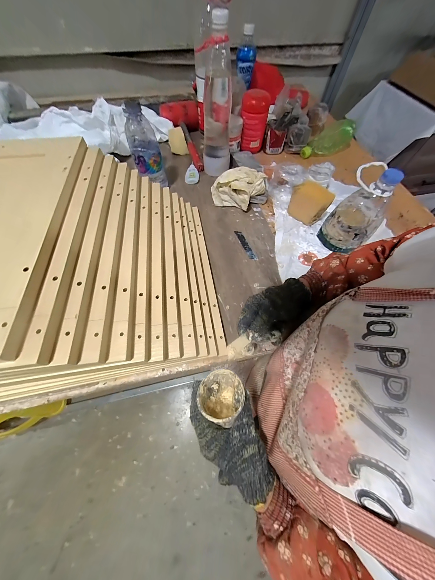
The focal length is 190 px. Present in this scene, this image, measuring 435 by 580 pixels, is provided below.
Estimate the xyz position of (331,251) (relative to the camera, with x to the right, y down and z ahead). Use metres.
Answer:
(0.277, -0.094, 0.457)

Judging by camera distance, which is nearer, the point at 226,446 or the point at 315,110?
the point at 226,446

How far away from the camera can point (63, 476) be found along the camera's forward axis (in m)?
0.873

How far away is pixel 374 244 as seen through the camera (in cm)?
31.1

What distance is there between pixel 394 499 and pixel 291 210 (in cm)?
50.5

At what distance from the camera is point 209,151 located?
57.3cm

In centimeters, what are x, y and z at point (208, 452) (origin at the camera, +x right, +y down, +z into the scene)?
(-1.1, 20.7, 23.9)

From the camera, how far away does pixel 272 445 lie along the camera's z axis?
263 mm

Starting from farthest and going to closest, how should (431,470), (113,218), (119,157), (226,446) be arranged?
(119,157) → (113,218) → (226,446) → (431,470)

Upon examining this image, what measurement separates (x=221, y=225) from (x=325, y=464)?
0.467m

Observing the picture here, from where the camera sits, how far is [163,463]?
0.906 metres

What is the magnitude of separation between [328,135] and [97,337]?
0.825 m

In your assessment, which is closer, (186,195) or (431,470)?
(431,470)

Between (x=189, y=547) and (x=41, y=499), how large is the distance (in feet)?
2.234

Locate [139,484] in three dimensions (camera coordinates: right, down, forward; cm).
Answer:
(-35.8, 89.4, 86.6)

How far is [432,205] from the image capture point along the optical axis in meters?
1.206

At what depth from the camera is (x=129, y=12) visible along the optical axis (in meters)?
0.749

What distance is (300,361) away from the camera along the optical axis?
0.859ft

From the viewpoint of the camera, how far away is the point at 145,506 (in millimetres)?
832

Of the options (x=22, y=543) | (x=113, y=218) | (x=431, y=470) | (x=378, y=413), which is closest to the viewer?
(x=431, y=470)

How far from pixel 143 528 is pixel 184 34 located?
205.8 centimetres

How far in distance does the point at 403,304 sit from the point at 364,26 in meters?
1.179

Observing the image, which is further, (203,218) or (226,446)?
(203,218)
